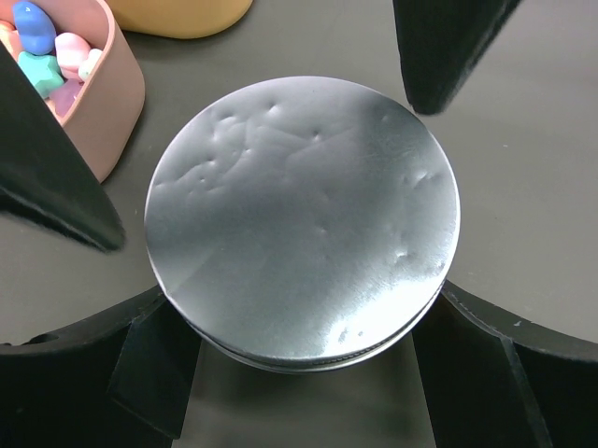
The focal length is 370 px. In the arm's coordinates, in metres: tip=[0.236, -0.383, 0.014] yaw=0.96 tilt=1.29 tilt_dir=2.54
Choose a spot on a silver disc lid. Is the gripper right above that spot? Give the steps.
Silver disc lid: pixel (302, 207)
Where the gripper would land: (306, 271)
Gap right in the image ≈ 0.002 m
Gap up in the image ≈ -0.002 m
Image right, in the arm's axes = (cos(yaw), sin(yaw)) = (cos(0.96), sin(0.96)) = (0.574, 0.819)
Image up, in the arm's axes = (-sin(yaw), cos(yaw)) = (-0.819, 0.574)
Move = gap right · image right + gap up · image up = 0.002 · (0.574, 0.819) + (-0.002) · (-0.819, 0.574) = (0.003, 0.000) m
New position = tip + move = (0.236, -0.383) + (0.003, 0.000) = (0.239, -0.383) m
Length of the move = √(0.003² + 0.000²) = 0.003 m
Lined up (within 0.02 m)? 0.003 < 0.02, so yes
